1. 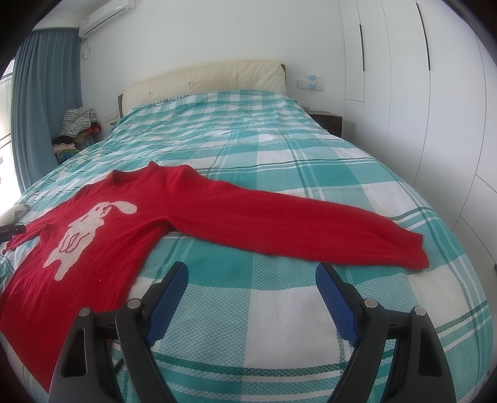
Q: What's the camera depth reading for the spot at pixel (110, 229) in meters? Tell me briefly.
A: I'd say 0.231 m.
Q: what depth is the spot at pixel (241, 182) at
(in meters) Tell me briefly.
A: It's roughly 0.316 m from the lens.
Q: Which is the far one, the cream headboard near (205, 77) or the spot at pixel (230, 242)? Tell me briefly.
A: The cream headboard near (205, 77) lies farther out.
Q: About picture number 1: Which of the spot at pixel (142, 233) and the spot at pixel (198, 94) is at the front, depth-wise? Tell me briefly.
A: The spot at pixel (142, 233) sits closer.
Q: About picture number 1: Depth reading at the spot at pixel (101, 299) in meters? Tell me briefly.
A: Maybe 0.134 m.
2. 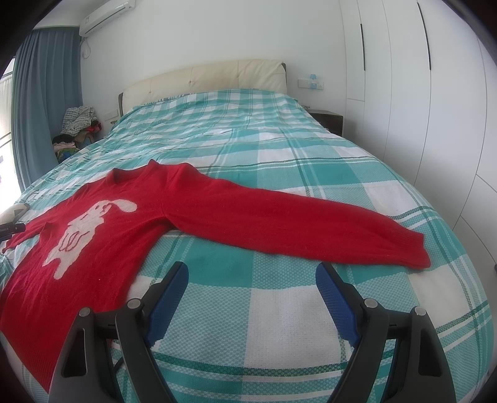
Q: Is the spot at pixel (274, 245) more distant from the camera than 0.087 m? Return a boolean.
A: true
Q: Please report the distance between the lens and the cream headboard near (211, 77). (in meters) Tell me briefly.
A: The camera is 1.273 m from the cream headboard near (211, 77).
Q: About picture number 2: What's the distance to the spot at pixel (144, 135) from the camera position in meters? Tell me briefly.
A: I'd estimate 0.882 m.
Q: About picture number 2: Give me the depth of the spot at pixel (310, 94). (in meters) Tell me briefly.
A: Roughly 1.488 m.
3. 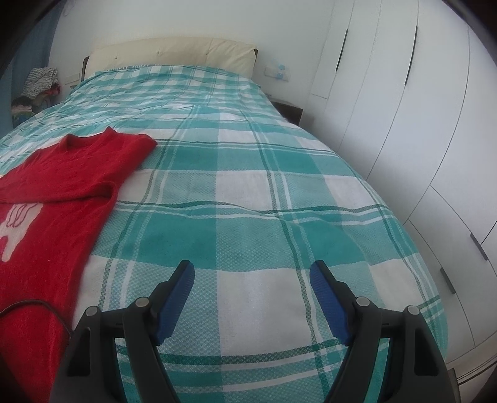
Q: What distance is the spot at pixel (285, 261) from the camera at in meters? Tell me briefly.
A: Depth: 0.172 m.
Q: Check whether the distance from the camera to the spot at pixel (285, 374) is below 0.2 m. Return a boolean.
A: true
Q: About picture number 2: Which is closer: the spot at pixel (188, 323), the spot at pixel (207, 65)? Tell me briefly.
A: the spot at pixel (188, 323)
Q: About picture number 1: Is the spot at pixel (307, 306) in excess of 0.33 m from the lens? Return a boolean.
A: false
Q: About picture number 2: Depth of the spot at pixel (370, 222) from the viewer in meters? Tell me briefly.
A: I'd say 0.202 m.
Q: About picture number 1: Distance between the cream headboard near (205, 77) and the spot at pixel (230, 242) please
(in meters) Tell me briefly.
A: Roughly 1.622 m.
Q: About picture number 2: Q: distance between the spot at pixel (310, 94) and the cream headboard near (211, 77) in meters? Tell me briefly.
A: My estimate is 0.910 m.
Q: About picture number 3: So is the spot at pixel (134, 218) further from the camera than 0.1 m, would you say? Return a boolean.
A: true
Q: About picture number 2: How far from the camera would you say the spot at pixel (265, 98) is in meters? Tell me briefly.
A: Around 1.233 m.
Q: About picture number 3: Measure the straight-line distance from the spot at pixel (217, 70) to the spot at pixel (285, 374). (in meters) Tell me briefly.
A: About 1.601 m apart.
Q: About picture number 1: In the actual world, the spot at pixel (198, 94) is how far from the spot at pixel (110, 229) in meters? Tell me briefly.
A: They're about 1.369 m apart.
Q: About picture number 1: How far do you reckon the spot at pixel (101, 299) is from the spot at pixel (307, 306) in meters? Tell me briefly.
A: Approximately 0.200 m.
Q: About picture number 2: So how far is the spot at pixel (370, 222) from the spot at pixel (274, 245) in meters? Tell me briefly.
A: My estimate is 0.125 m.
